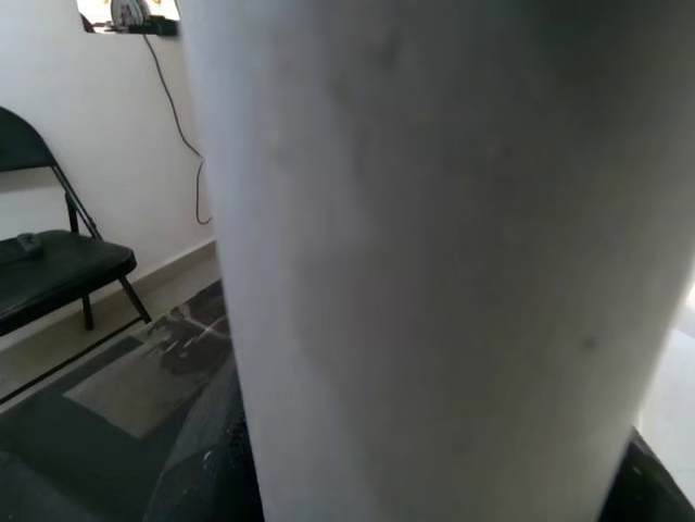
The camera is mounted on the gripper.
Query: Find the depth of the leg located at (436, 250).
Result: 1.8 inches
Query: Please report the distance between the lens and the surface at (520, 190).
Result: 1.7 inches
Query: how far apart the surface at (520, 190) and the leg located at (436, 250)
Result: 0.4 inches
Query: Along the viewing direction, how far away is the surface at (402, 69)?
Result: 1.6 inches
